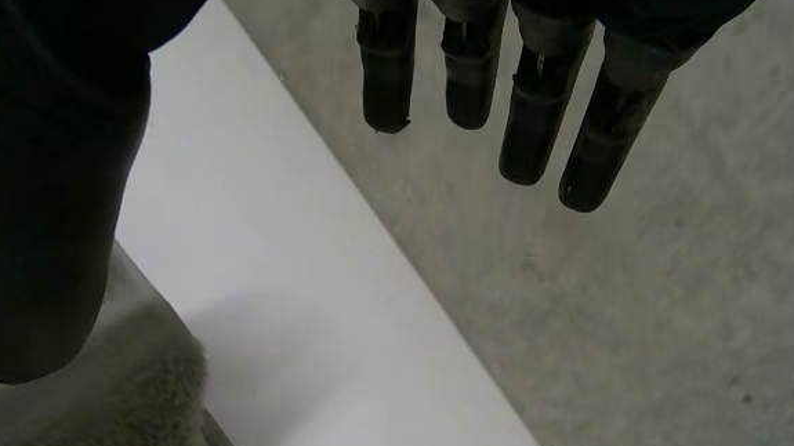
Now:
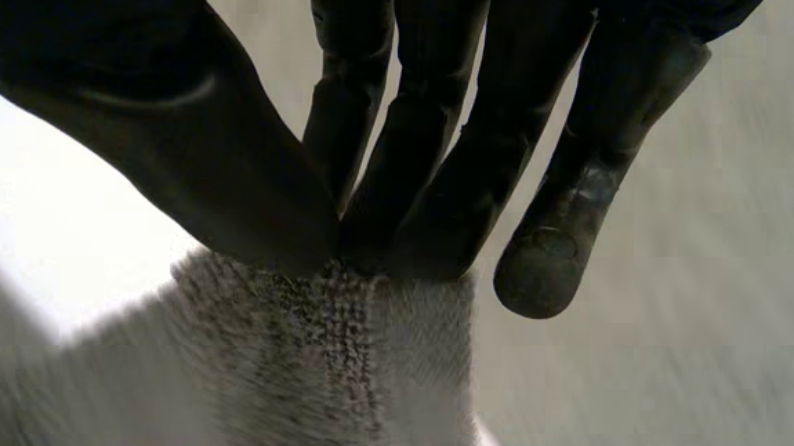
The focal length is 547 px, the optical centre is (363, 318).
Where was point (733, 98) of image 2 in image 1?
out of view
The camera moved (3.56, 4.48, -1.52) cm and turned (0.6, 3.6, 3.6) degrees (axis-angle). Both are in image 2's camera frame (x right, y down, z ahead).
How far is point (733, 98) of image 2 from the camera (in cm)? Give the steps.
In image 1: out of view, so can't triangulate
Depth ~ 43.2 cm
